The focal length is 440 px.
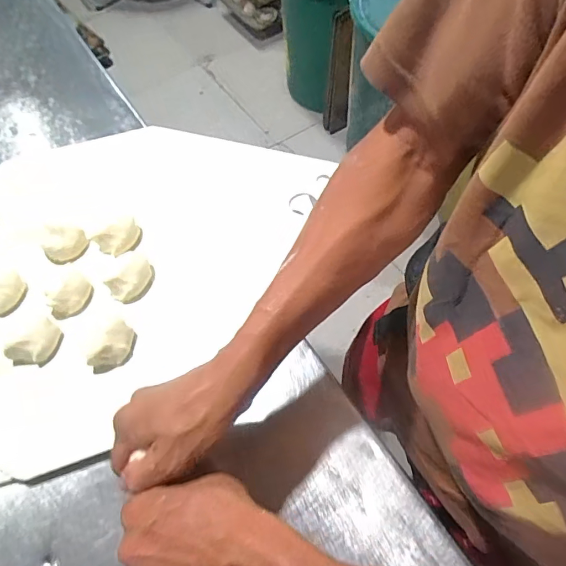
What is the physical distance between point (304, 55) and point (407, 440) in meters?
1.26

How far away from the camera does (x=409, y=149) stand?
0.31 m

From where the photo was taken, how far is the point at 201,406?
0.31 meters

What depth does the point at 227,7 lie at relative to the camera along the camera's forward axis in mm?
1935

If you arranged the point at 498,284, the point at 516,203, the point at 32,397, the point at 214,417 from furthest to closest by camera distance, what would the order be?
the point at 32,397
the point at 214,417
the point at 498,284
the point at 516,203

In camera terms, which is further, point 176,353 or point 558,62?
point 176,353

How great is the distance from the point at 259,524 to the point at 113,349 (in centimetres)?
23.2

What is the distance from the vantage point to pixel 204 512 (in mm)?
291

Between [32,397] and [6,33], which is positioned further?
[6,33]

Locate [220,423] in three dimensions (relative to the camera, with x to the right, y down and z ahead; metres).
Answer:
(-0.044, 0.100, 0.312)

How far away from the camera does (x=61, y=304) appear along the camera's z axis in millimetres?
455

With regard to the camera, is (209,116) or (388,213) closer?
(388,213)

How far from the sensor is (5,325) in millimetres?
460

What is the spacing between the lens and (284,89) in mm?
1792

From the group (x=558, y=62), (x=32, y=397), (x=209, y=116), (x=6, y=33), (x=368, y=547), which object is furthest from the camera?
(x=209, y=116)

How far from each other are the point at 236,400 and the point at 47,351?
0.24m

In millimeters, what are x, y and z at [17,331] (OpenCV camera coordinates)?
(-267, 50, 455)

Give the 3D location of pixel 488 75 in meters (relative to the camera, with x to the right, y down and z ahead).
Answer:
(0.108, -0.108, 0.231)

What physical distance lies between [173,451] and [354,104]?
1.23m

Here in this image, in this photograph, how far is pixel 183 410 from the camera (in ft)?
1.01

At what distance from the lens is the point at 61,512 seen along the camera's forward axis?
39.2 cm

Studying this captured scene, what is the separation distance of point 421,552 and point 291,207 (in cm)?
38.5

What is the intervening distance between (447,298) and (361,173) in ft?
0.35
